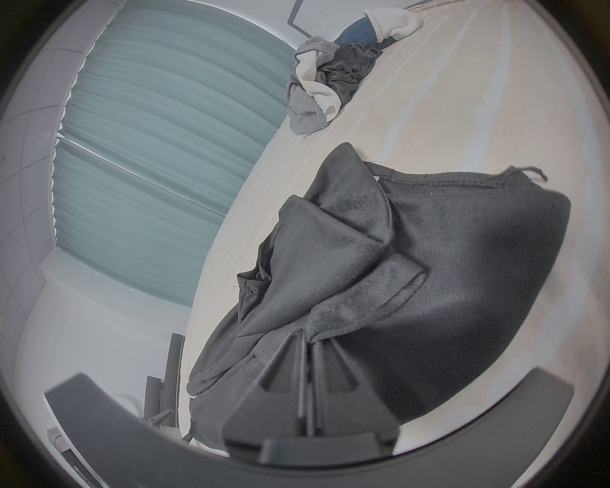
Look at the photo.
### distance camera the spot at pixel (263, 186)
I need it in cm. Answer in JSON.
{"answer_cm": 44.9}

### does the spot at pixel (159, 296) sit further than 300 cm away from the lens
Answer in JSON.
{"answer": false}

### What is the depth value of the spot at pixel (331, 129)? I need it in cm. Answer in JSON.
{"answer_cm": 23.3}

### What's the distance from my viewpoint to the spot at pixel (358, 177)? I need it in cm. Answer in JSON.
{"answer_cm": 11.1}

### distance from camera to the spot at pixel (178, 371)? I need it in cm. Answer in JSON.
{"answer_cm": 130.9}

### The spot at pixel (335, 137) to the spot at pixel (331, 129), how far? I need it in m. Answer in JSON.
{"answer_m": 0.039}

